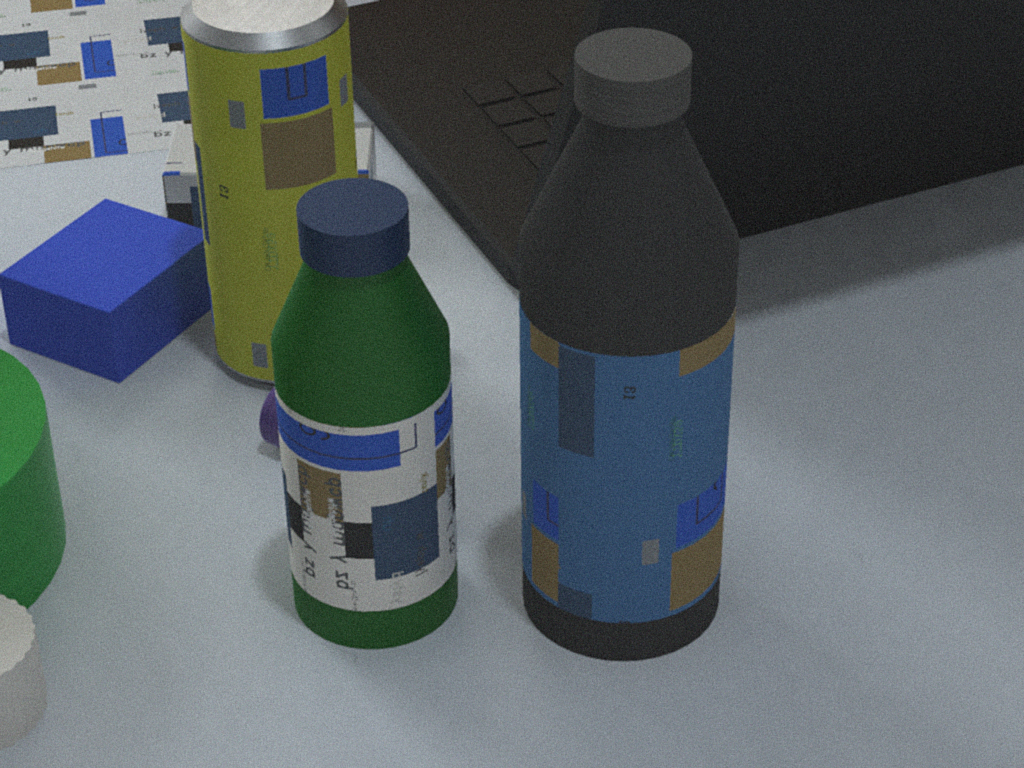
Relative to the camera, the laptop at (753, 116) sits at a depth of 761 mm.
From the camera's viewpoint, the farther of the can at (263, 151) and the bottle at (626, 364) is the can.
The spot at (26, 304) appears at a camera distance of 765 mm.
Taking depth into account, the bottle at (626, 364) and the can at (263, 151) are 174 mm apart.
